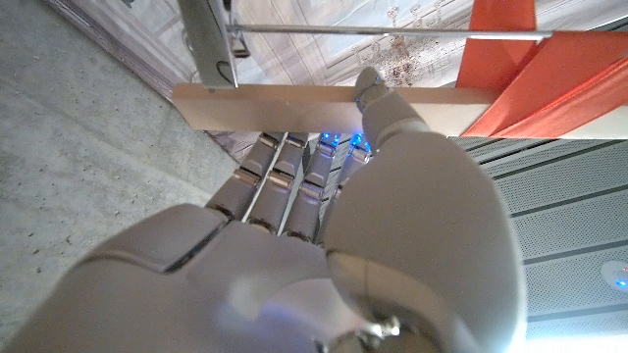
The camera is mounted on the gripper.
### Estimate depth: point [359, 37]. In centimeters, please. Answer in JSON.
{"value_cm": 56.6}

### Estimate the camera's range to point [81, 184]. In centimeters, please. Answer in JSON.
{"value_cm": 45.4}

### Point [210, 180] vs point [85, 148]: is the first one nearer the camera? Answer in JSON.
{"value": false}

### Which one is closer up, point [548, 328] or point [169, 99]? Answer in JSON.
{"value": "point [169, 99]"}

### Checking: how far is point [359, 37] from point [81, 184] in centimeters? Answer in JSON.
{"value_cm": 70.4}

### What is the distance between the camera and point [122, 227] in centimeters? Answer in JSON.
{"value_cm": 49.7}

